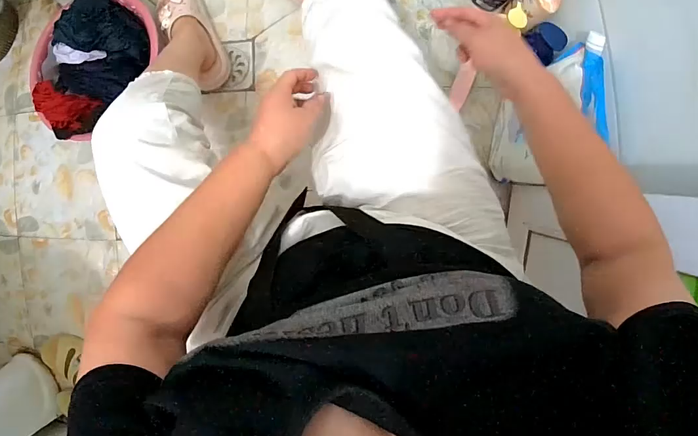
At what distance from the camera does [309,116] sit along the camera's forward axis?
1.282 ft

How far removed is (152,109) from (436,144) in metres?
0.316

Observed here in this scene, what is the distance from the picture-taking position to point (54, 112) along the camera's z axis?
582 mm

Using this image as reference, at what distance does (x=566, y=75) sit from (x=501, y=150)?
8.58 inches

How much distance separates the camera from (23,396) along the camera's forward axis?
0.544 metres

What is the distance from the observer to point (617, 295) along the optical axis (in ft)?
0.831

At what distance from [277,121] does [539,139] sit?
253 millimetres

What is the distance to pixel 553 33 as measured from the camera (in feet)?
1.921

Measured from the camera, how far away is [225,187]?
32.7 centimetres

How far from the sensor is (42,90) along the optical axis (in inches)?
22.17

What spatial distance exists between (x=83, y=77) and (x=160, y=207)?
0.402 metres

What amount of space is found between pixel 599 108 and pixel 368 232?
40.3 centimetres

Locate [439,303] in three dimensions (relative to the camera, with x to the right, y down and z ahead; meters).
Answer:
(0.049, 0.047, 0.211)

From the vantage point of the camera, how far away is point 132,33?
1.985ft

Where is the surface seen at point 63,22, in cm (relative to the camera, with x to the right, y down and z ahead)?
(-53.5, -35.7, 55.0)

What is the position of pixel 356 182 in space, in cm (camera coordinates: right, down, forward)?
(0.7, -3.6, 40.9)

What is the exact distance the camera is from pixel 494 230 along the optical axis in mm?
416
